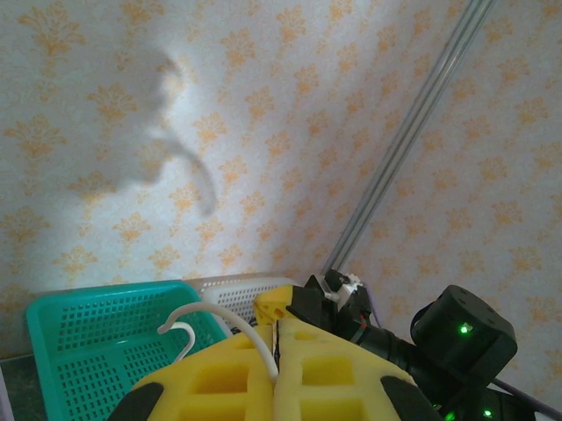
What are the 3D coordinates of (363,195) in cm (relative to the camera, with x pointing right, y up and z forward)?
(22.1, 4.1, 87.5)

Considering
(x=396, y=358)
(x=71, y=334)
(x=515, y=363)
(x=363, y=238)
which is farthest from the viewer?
(x=363, y=238)

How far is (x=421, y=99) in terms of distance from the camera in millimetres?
779

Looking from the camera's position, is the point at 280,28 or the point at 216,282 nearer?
the point at 280,28

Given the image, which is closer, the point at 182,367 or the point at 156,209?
the point at 182,367

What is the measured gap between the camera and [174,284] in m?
0.641

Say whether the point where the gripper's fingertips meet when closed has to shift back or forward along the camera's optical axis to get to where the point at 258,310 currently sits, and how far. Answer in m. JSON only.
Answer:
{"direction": "forward", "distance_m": 0.230}

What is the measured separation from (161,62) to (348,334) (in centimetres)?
38.7

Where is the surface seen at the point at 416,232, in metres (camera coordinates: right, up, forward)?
(0.326, -0.050, 0.802)

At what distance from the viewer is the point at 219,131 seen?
0.538 m

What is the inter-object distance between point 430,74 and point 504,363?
66.8cm

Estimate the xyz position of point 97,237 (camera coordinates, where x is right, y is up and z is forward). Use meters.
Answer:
(-0.270, -0.039, 0.516)

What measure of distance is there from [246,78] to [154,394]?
0.514 metres

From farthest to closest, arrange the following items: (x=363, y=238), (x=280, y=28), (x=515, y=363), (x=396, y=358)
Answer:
(x=363, y=238), (x=515, y=363), (x=280, y=28), (x=396, y=358)

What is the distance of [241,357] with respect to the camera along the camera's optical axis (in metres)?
0.072

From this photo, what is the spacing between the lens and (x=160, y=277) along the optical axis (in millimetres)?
634

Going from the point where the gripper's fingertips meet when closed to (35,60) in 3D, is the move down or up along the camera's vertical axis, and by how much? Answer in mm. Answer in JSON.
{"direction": "up", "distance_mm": 195}

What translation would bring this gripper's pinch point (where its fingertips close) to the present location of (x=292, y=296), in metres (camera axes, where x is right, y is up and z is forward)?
(0.014, -0.045, 0.226)

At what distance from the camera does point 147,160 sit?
49.6cm

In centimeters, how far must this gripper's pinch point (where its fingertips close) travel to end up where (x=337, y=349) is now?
2.4

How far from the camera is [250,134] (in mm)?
577

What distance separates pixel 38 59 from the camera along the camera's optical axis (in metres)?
0.364

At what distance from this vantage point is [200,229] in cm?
62.8

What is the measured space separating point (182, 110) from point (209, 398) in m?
0.477

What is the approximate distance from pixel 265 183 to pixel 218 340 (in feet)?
0.960

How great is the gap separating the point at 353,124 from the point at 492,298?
44.7cm
